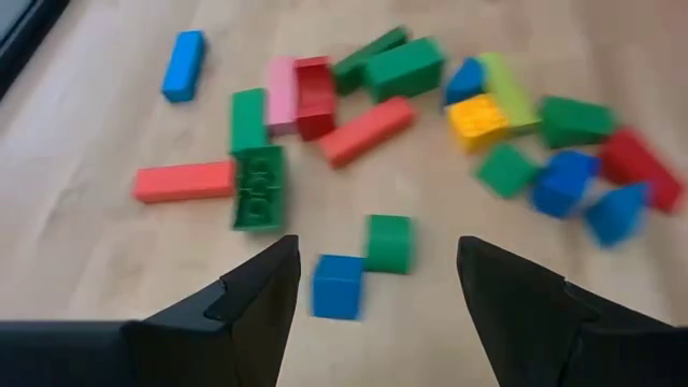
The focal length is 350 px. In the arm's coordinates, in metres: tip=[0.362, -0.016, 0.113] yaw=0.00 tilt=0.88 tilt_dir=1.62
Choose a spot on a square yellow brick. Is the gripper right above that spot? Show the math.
Square yellow brick: pixel (478, 119)
Going straight down, the gripper lands at: (375, 326)
Gap right in the picture ≈ 0.078 m
Gap up in the picture ≈ 0.135 m
Picture right, in the arm's axes = (cos(yaw), sin(yaw)) = (cos(0.00), sin(0.00)) = (1.000, 0.000)
Picture up, in the arm's axes = (-sin(yaw), cos(yaw)) = (0.000, 1.000)
Move = gap right * picture right + gap up * picture up = 0.078 * (1.000, 0.000) + 0.135 * (0.000, 1.000) = (0.078, 0.135) m
Goal = tip + move = (0.362, -0.016) + (0.078, 0.135) = (0.440, 0.119) m
Length of the move = sqrt(0.078^2 + 0.135^2) = 0.156 m
Lined up (within 0.02 m)? 0.156 >= 0.02, so no
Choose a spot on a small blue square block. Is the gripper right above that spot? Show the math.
Small blue square block: pixel (338, 275)
Going straight down, the gripper lands at: (375, 326)
Gap right in the picture ≈ -0.023 m
Gap up in the picture ≈ 0.027 m
Picture right, in the arm's axes = (cos(yaw), sin(yaw)) = (cos(0.00), sin(0.00)) = (1.000, 0.000)
Picture up, in the arm's axes = (-sin(yaw), cos(yaw)) = (0.000, 1.000)
Move = gap right * picture right + gap up * picture up = -0.023 * (1.000, 0.000) + 0.027 * (0.000, 1.000) = (-0.023, 0.027) m
Goal = tip + move = (0.362, -0.016) + (-0.023, 0.027) = (0.339, 0.011) m
Length of the move = sqrt((-0.023)^2 + 0.027^2) = 0.035 m
Lined up (within 0.02 m)? 0.035 >= 0.02, so no
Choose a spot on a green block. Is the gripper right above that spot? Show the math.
Green block: pixel (402, 73)
Going straight down, the gripper lands at: (375, 326)
Gap right in the picture ≈ 0.026 m
Gap up in the picture ≈ 0.177 m
Picture right, in the arm's axes = (cos(yaw), sin(yaw)) = (cos(0.00), sin(0.00)) = (1.000, 0.000)
Picture up, in the arm's axes = (-sin(yaw), cos(yaw)) = (0.000, 1.000)
Move = gap right * picture right + gap up * picture up = 0.026 * (1.000, 0.000) + 0.177 * (0.000, 1.000) = (0.026, 0.177) m
Goal = tip + move = (0.362, -0.016) + (0.026, 0.177) = (0.388, 0.161) m
Length of the move = sqrt(0.026^2 + 0.177^2) = 0.179 m
Lined up (within 0.02 m)? 0.179 >= 0.02, so no
